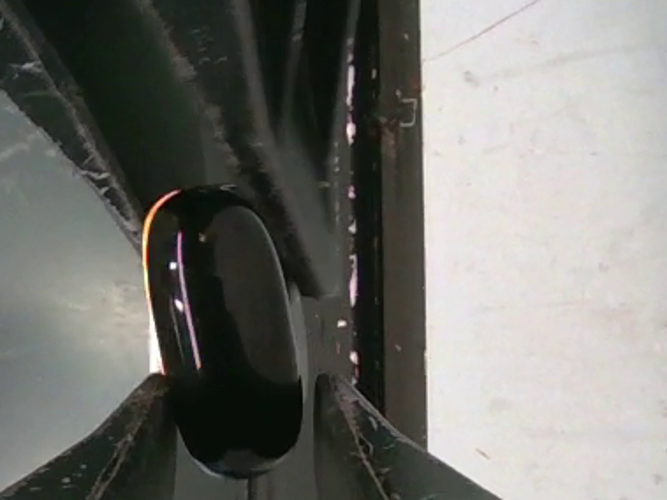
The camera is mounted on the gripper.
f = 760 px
Which has the larger depth value, the point at 384,465 or the point at 565,268?
A. the point at 384,465
B. the point at 565,268
B
Which has the larger depth value, the point at 92,212 or the point at 588,298?
A. the point at 92,212
B. the point at 588,298
A
Measure how far the point at 310,131 and the point at 565,268 are from each other.
A. 20.3 centimetres
B. 37.5 centimetres
C. 128.3 centimetres
D. 69.4 centimetres
A
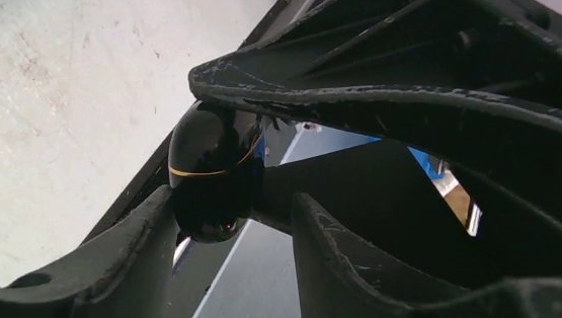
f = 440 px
Which has the larger depth value, the point at 212,62 or the point at 96,1?
A. the point at 212,62
B. the point at 96,1
B
Which has the larger depth value, the point at 364,2 or the point at 527,23?
A. the point at 527,23
B. the point at 364,2
B
Measure how far the point at 364,2 and the point at 527,23 are from each other.
A. 9.5 centimetres
B. 5.2 centimetres
B
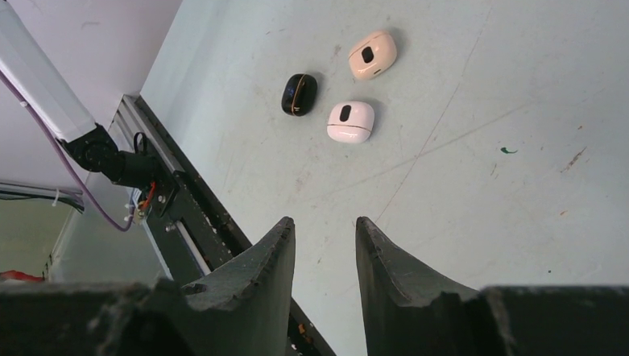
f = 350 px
Which has the larger depth value, the point at 344,277 or the point at 559,31?
A. the point at 344,277
B. the point at 559,31
A
Which has the larger depth value, the point at 208,225 or the point at 128,197?
A. the point at 128,197
B. the point at 208,225
A
Measure how far the point at 128,197 and the point at 208,225 are from each other.
A. 8.5 centimetres
B. 19.6 centimetres
C. 29.8 centimetres
D. 12.9 centimetres
C
